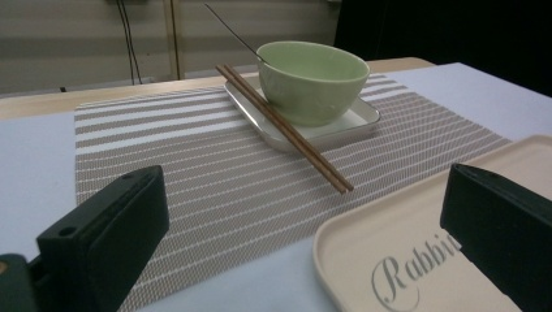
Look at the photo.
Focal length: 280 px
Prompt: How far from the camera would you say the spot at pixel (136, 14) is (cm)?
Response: 119.1 cm

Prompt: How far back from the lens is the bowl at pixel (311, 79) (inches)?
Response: 9.9 in

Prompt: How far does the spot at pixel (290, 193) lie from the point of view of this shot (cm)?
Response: 23.3 cm

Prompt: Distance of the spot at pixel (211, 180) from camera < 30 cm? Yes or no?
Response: yes

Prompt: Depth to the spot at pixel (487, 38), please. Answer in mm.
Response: 1068 mm

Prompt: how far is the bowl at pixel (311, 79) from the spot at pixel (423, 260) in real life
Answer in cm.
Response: 16.7 cm

